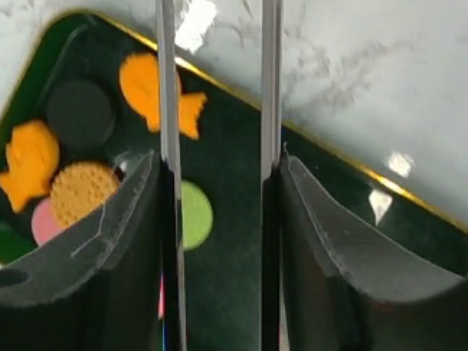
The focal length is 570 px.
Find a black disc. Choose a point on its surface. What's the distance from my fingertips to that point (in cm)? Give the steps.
Where the fingertips would meet: at (221, 170), depth ≈ 14.9 cm
Black disc: at (79, 108), depth ≈ 36.1 cm
Forward = object depth - fingertip depth = 36.1 - 14.9 = 21.2 cm
Right of the fingertips ≈ -9.4 cm
Down from the fingertips ≈ -1.0 cm
Total distance = sqrt(forward^2 + right^2 + down^2) = sqrt(21.2^2 + (-9.4)^2 + (-1.0)^2) = 23.2 cm
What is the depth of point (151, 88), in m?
0.34
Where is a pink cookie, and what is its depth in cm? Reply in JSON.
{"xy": [45, 226], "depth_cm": 37.7}
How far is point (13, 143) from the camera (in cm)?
36.9
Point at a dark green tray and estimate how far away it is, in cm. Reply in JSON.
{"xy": [82, 46], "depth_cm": 37.0}
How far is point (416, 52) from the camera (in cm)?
33.6
